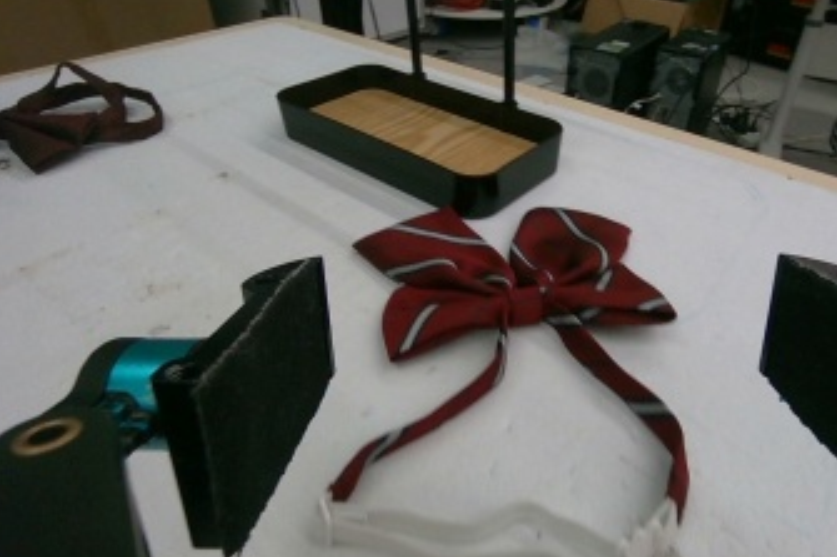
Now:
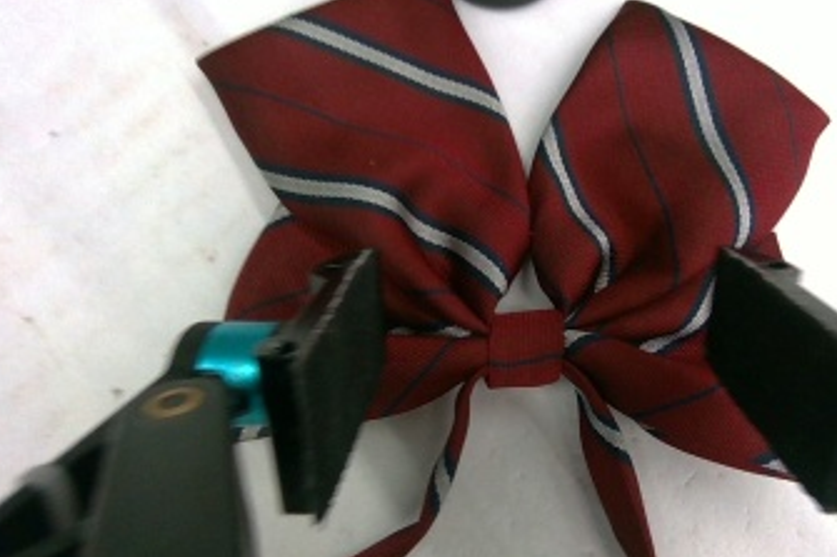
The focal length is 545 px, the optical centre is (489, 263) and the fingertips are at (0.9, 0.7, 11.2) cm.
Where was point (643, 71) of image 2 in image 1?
[546, 222]
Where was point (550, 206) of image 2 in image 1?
[519, 265]
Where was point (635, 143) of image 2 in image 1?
[550, 242]
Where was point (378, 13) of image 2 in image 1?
[427, 222]
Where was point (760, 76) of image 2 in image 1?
[596, 218]
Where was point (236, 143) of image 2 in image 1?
[370, 272]
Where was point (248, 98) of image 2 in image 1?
[377, 250]
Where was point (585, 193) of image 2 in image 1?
[532, 260]
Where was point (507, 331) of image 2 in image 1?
[515, 292]
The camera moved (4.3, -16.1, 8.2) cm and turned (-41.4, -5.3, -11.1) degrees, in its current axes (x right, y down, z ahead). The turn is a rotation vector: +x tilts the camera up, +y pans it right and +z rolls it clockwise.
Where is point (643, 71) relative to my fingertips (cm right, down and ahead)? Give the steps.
Match in image 1: (546, 222)
Lens distortion: small
Without the rotation = (546, 222) rotated by (41.4, 5.3, 11.1) degrees = (696, -271)
Shift in y = -271 - 71 = -342 px
Pixels from centre = -271 - 263 = -534 px
Depth = (focal length · move down - pixels from centre · move ahead) / shift = (545 · (-16.1) - (-534) · 8.2) / (-342) = (-8774.5 - (-4378.8)) / (-342) = -4395.7 / (-342) = 12.9 cm
Right of the camera = (x - centre x) · depth / focal length = (643 - 489) · 12.9 / 545 = 3.6 cm
Down from the camera = (y - centre y) · depth / focal length = (71 - 263) · 12.9 / 545 = -4.5 cm
From the fingertips = (right, down, depth) - fingertips = (3.6, -4.5, 12.9) - (0.9, 0.7, 11.2) = (2.7, -5.2, 1.7) cm
Between the fingers? no
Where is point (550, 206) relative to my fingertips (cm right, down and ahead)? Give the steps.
Match in image 1: (519, 265)
Lens distortion: small
Without the rotation = (519, 265) rotated by (41.4, 5.3, 11.1) degrees = (638, -198)
Shift in y = -198 - 206 = -404 px
Pixels from centre = -198 - 263 = -461 px
Depth = (focal length · move down - pixels from centre · move ahead) / shift = (545 · (-16.1) - (-461) · 8.2) / (-404) = (-8774.5 - (-3780.2)) / (-404) = -4994.3 / (-404) = 12.4 cm
Right of the camera = (x - centre x) · depth / focal length = (550 - 489) · 12.4 / 545 = 1.4 cm
Down from the camera = (y - centre y) · depth / focal length = (206 - 263) · 12.4 / 545 = -1.3 cm
From the fingertips = (right, down, depth) - fingertips = (1.4, -1.3, 12.4) - (0.9, 0.7, 11.2) = (0.5, -2.0, 1.2) cm
Between the fingers? no
